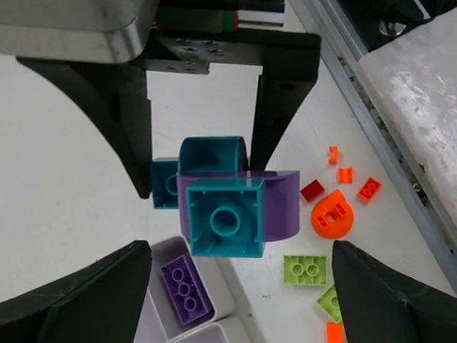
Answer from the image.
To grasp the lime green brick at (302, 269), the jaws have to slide right.
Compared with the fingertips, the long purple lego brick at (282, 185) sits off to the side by two centimetres to the right.
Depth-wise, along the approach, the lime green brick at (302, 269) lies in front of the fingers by eleven centimetres.
